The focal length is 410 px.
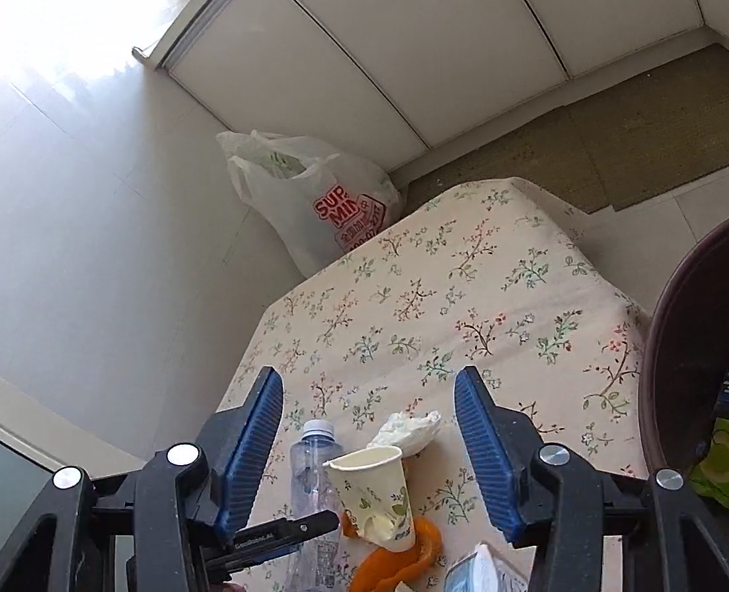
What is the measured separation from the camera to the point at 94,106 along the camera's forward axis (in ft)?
2.317

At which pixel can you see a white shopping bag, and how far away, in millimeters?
(316, 203), 923 millimeters

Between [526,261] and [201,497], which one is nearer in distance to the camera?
[201,497]

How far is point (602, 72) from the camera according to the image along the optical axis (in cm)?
72.6

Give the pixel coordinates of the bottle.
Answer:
[313, 507]

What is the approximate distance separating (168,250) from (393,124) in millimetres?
607

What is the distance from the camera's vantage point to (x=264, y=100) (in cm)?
92.3

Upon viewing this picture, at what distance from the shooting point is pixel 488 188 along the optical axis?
0.488 metres

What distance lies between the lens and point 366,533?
0.290 meters

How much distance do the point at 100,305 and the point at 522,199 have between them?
723 millimetres

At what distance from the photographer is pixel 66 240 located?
0.621 metres

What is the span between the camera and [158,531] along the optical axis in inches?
2.13

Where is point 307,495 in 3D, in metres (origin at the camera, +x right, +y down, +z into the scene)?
(-0.051, 0.180, 0.335)

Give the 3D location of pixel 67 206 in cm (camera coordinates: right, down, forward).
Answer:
(-58.6, -16.8, 63.1)

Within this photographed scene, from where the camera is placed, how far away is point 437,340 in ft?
1.313

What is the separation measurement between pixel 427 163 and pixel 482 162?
154 mm

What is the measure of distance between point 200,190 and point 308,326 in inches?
21.09

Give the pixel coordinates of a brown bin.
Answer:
(692, 275)

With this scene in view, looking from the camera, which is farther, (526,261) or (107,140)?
(107,140)

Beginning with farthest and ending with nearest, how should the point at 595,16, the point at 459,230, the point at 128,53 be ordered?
the point at 128,53 > the point at 595,16 > the point at 459,230
